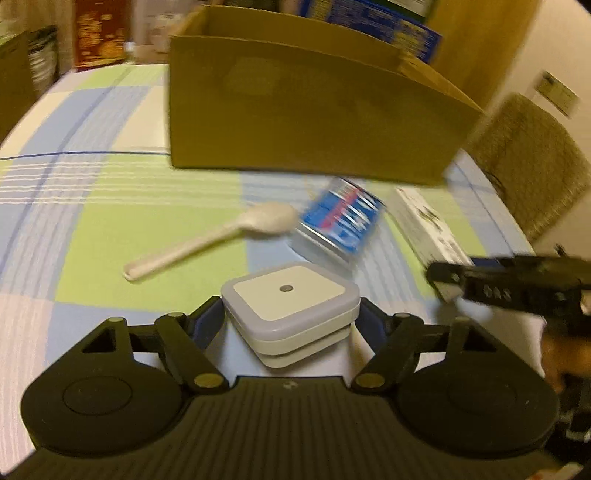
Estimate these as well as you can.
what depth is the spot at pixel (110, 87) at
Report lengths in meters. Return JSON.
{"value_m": 0.31}
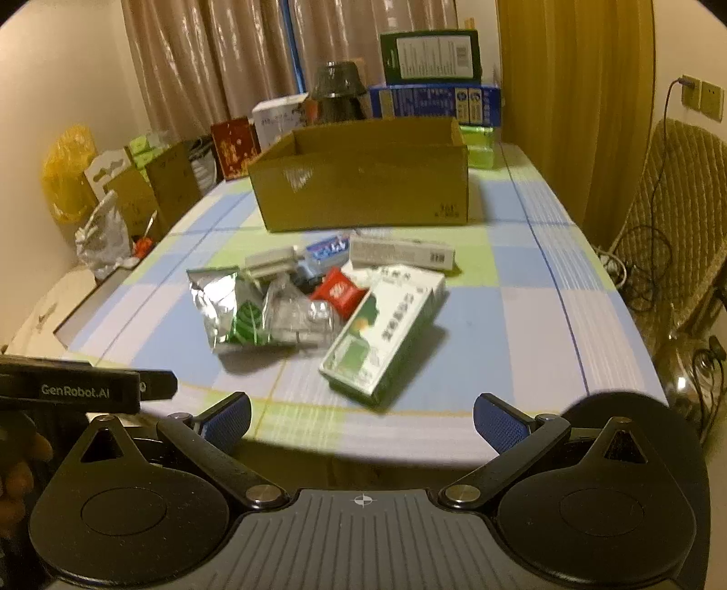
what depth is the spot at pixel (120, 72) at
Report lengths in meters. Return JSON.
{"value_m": 1.31}
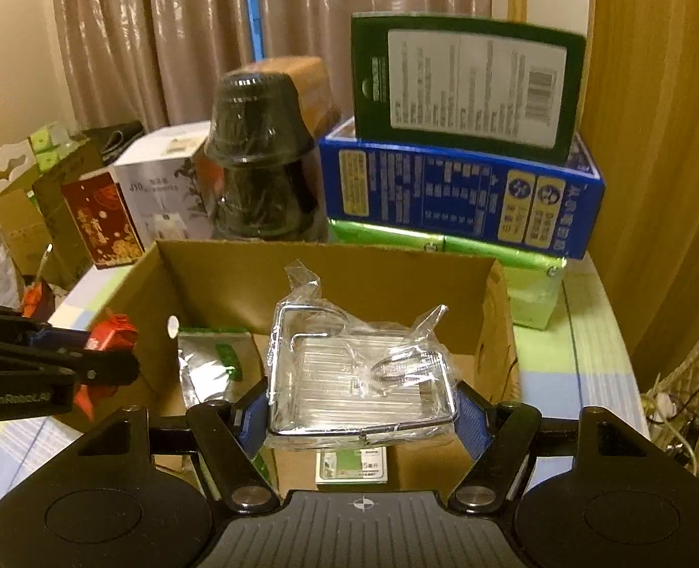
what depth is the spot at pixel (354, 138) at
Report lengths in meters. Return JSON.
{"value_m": 0.36}
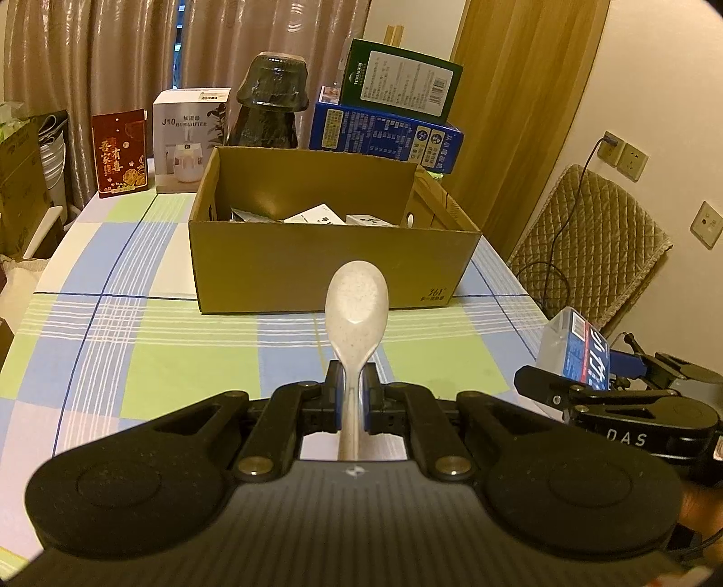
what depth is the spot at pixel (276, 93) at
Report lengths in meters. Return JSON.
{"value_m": 0.46}
